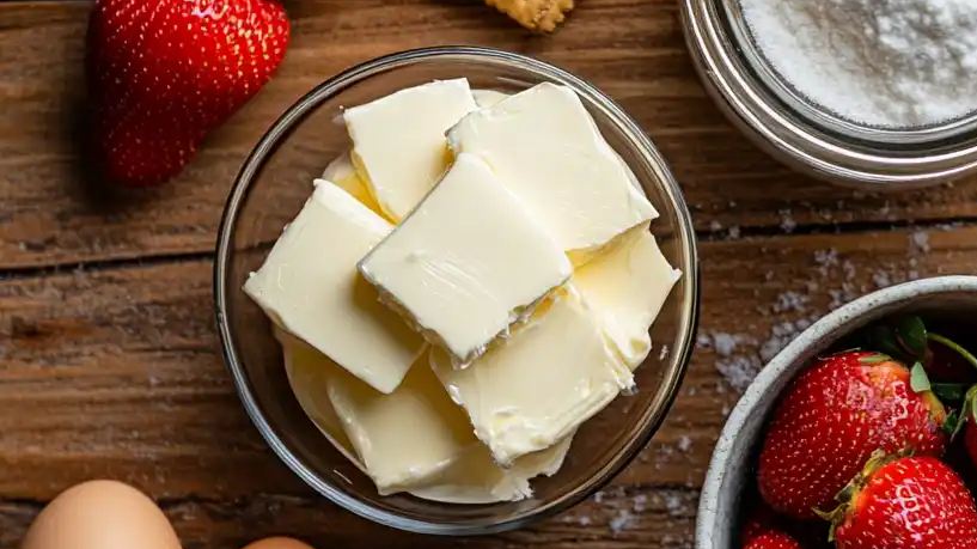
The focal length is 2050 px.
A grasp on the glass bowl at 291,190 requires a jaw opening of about 11.4 centimetres.
